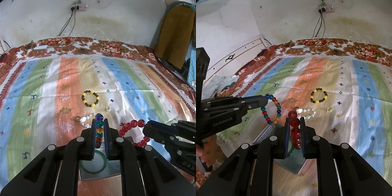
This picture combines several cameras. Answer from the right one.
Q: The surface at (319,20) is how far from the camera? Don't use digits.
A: seventy-two centimetres
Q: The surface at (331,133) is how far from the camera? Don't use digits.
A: twenty-five centimetres
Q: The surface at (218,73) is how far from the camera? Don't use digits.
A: seventy-one centimetres
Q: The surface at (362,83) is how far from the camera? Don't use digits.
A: thirty-six centimetres
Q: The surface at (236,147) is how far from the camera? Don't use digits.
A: twenty-six centimetres
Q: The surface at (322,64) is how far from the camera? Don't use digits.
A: fifty-seven centimetres
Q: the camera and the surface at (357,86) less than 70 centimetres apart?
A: yes
